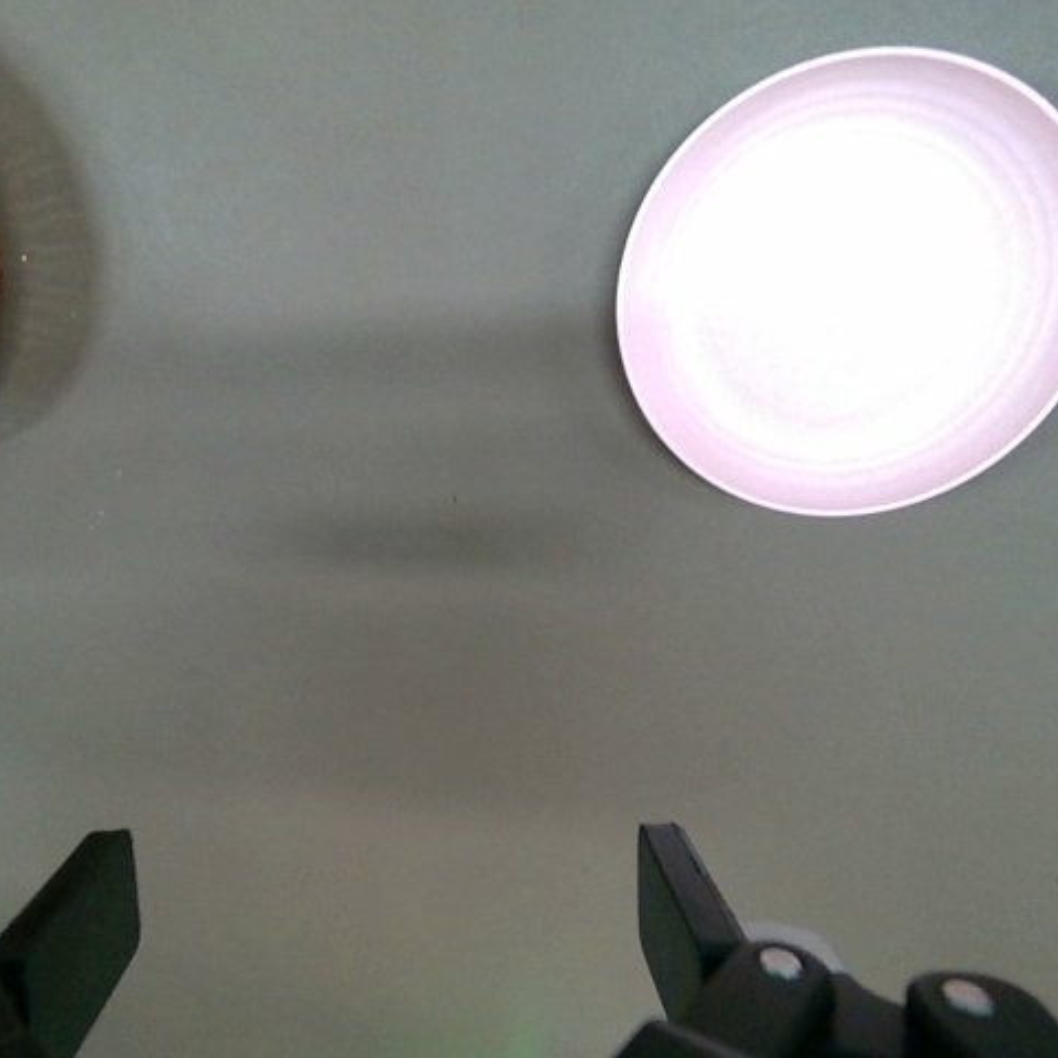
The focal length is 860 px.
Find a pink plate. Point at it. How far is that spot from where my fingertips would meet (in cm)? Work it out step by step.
Where the fingertips would meet: at (387, 843), depth ≈ 16.4 cm
Pink plate: at (862, 274), depth ≈ 37.9 cm
Ahead = object depth − fingertip depth = 37.9 − 16.4 = 21.5 cm
Right of the fingertips ≈ 19.8 cm
Down from the fingertips ≈ -17.5 cm
Straight-line distance = √(ahead² + right² + down²) = √(21.5² + 19.8² + (-17.5)²) = 34.1 cm
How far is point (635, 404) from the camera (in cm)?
42.9
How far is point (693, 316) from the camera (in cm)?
40.1
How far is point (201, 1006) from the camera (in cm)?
66.1
